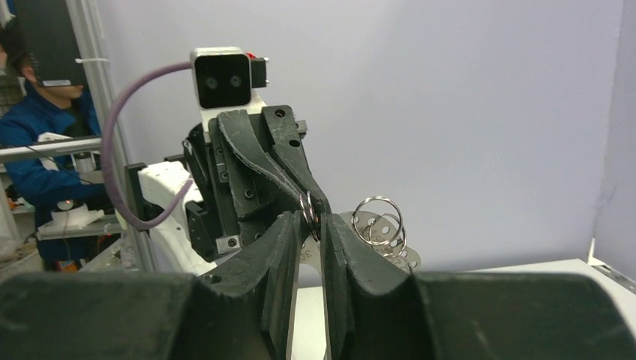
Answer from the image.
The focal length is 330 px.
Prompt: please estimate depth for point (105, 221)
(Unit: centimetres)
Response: 124.4 cm

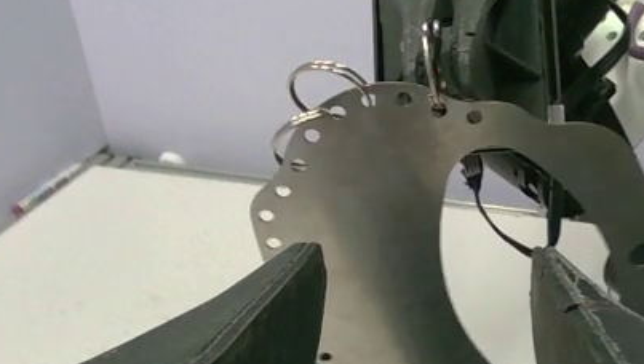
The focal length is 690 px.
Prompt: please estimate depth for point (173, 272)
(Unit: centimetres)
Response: 78.9 cm

